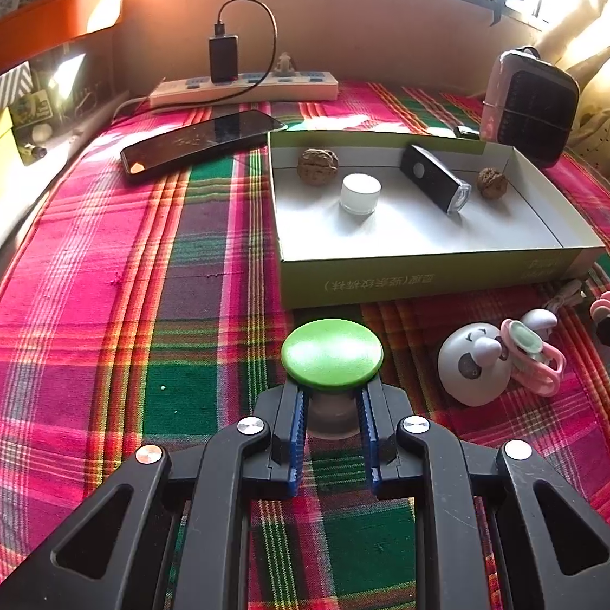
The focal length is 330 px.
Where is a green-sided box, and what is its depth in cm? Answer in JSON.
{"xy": [530, 236], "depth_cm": 24.2}
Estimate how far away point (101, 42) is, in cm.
33.9
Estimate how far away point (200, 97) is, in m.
0.36
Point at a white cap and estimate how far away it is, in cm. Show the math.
Location: (361, 189)
Endpoints: (341, 191), (378, 197)
Apparent size = √((378 − 341)² + (197 − 191)²) = 37 px
True size ≈ 2.6 cm
Depth = focal length × true size / apparent size = 330 × 2.6 / 37 = 23.2 cm
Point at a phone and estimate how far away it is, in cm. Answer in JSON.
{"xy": [214, 138], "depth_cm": 28.1}
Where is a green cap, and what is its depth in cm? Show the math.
Location: (328, 353)
Endpoints: (281, 354), (382, 354)
Apparent size = 382 − 281 = 101 px
True size ≈ 3.3 cm
Depth = focal length × true size / apparent size = 330 × 3.3 / 101 = 10.8 cm
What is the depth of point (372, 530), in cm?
10.5
